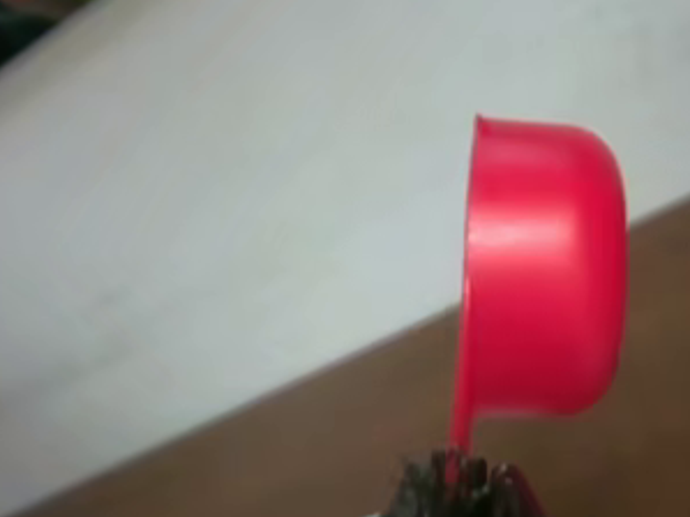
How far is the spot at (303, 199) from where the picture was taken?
roughly 679 mm
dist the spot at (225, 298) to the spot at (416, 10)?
roughly 338 mm
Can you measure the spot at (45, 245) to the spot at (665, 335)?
roughly 568 mm
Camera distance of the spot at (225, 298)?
roughly 754 mm
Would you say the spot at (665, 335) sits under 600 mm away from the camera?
yes
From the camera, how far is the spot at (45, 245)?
roughly 760 mm
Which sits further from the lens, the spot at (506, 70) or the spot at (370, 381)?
the spot at (370, 381)
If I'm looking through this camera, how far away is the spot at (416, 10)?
roughly 571 mm
